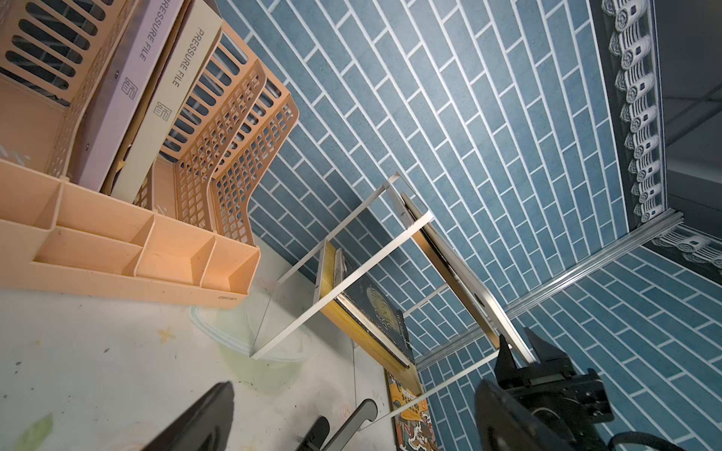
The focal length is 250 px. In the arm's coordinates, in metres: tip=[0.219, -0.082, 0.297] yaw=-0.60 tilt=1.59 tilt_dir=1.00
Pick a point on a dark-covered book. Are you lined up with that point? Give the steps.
Dark-covered book: at (374, 312)
Going straight down, the gripper lands: below the picture
Gap right in the picture ≈ 0.192 m
Gap up in the picture ≈ 0.289 m
Picture right, in the arm's axes = (cos(yaw), sin(yaw)) = (cos(-0.60), sin(-0.60)) = (0.825, -0.565)
Picture up, in the arm's axes = (-sin(yaw), cos(yaw)) = (0.565, 0.825)
Move = gap right × picture right + gap up × picture up = 0.192 × (0.825, -0.565) + 0.289 × (0.565, 0.825) = (0.322, 0.130) m
Goal = tip + move = (0.219, -0.082) + (0.322, 0.130) = (0.541, 0.048) m
Length of the move = √(0.322² + 0.130²) = 0.347 m
Lined up (within 0.02 m)? 0.347 ≥ 0.02, so no
